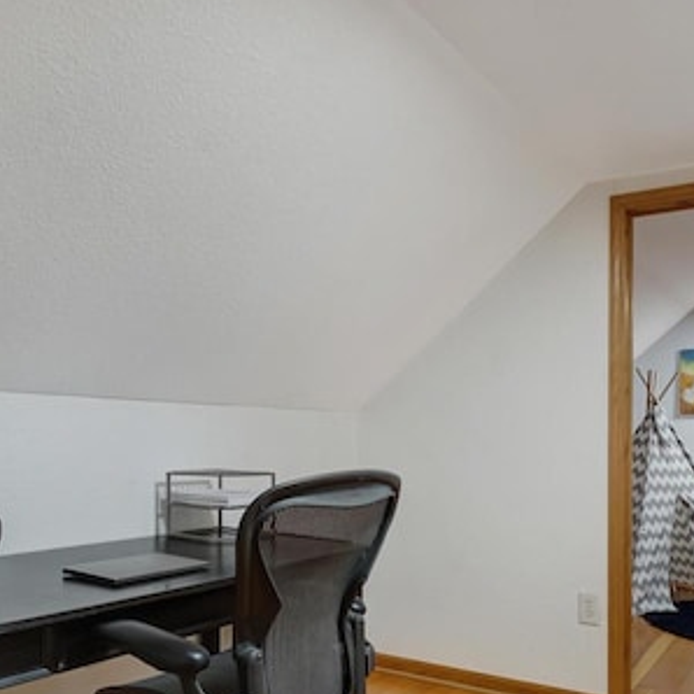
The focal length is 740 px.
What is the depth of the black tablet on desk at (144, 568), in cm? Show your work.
Opposite edges: (69, 580), (200, 560)
Actual size ≈ 31.9 cm
Size in the image = √((200 − 69)² + (580 − 560)²) = 133 px
Distance from the camera = focal length × actual size ÷ size in the image = 740 × 31.9 ÷ 133 = 177.5 cm
